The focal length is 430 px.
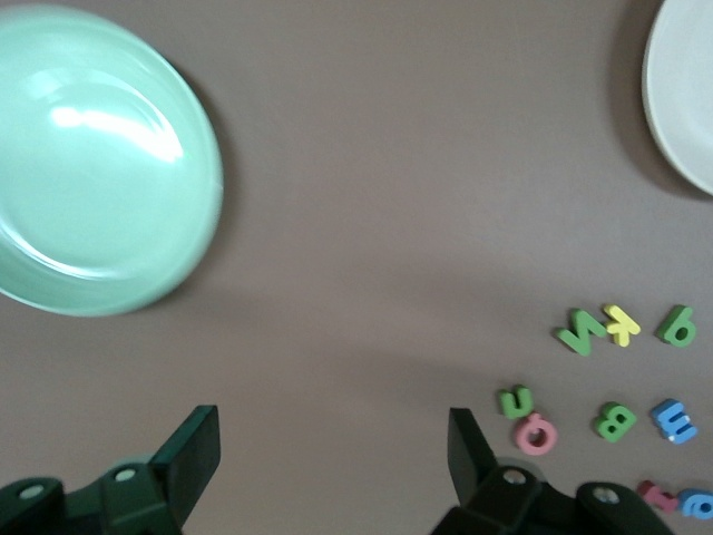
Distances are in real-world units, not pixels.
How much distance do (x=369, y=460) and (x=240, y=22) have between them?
14.11 inches

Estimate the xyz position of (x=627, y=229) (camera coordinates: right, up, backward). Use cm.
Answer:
(21.8, 3.5, -35.0)

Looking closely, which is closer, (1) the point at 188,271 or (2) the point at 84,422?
(1) the point at 188,271

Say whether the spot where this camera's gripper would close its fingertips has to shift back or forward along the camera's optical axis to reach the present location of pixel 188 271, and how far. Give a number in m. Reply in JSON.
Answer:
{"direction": "forward", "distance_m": 0.149}

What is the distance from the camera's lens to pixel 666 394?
0.376 meters

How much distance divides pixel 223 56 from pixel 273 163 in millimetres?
83

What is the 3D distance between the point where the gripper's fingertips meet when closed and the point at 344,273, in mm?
187

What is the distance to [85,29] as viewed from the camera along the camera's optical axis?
0.921 feet

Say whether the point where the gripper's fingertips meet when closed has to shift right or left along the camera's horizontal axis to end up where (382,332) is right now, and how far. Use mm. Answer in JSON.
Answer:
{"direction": "right", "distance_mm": 29}

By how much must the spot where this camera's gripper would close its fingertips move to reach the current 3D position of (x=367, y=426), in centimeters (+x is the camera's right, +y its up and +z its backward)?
(1.6, -6.8, -19.9)

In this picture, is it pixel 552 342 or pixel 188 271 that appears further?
pixel 552 342

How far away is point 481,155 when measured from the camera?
0.333m

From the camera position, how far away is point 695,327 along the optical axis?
36.7 centimetres

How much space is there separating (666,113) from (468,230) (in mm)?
171

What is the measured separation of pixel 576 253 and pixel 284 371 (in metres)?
0.256

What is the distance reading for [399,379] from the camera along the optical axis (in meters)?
0.358

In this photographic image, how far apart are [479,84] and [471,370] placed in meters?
0.227

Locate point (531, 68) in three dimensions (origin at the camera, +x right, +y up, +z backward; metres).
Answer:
(0.130, 0.154, -0.325)

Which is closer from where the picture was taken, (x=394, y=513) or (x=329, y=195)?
(x=329, y=195)

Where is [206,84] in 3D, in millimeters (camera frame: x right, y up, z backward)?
(-112, 137, -312)

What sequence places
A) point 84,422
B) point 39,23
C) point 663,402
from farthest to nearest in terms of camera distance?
point 663,402
point 84,422
point 39,23

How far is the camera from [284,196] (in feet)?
1.077

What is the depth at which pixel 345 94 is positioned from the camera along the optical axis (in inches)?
12.58

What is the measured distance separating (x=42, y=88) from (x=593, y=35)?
1.325 feet

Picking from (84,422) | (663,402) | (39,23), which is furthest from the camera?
(663,402)

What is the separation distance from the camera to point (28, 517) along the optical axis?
0.301 ft

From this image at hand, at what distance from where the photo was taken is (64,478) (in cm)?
35.4
